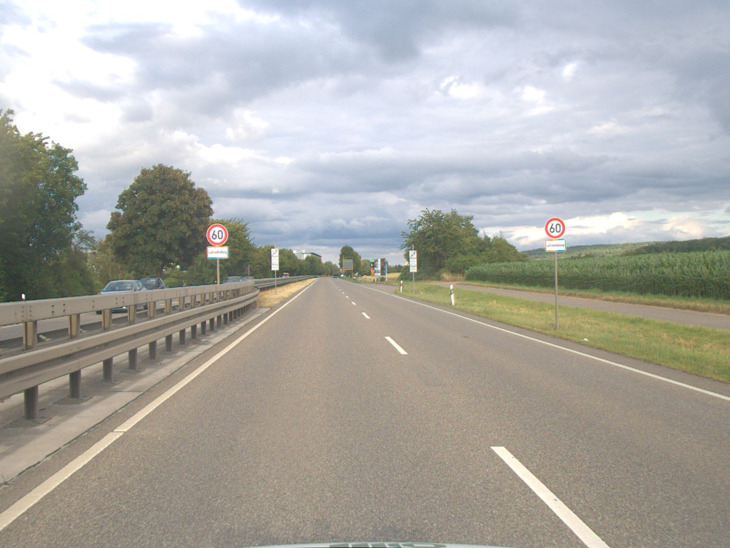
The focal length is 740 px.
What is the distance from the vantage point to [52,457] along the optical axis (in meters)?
5.98

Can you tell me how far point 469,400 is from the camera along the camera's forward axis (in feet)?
29.8

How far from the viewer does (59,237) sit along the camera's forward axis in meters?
46.5

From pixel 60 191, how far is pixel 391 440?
44.8m

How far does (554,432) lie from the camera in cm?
726

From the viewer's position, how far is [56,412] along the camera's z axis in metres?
7.99

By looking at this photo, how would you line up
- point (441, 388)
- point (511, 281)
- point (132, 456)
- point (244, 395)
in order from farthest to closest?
1. point (511, 281)
2. point (441, 388)
3. point (244, 395)
4. point (132, 456)

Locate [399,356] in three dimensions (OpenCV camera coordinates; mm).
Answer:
(643, 1469, 13708)

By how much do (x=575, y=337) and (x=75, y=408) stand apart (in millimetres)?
12550

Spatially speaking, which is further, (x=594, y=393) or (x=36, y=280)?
(x=36, y=280)

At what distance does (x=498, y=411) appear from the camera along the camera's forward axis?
328 inches

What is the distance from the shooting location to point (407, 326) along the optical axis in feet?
70.9

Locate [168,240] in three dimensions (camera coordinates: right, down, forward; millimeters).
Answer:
(-21035, -3352, 78267)

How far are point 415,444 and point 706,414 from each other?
3.70 m

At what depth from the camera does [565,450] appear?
6536mm

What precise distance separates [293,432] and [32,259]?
147 feet

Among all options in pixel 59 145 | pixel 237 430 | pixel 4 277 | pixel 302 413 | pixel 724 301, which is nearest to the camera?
pixel 237 430

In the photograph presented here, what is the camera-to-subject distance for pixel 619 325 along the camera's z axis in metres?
22.8

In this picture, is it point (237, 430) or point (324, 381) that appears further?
point (324, 381)

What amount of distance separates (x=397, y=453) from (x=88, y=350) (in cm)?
381

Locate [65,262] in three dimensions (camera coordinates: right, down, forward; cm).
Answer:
(-2226, -83, 5438)

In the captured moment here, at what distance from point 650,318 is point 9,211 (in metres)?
32.5

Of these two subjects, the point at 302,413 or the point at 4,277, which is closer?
the point at 302,413
